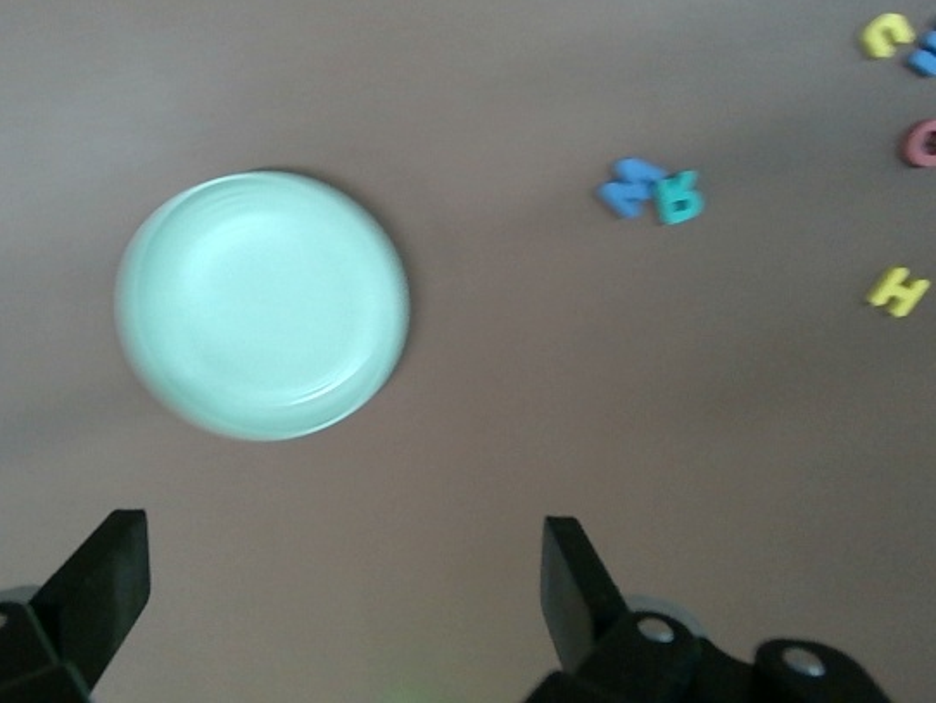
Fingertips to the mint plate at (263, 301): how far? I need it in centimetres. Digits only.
35.0
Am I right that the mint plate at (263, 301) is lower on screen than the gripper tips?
no
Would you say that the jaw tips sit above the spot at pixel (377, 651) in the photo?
yes
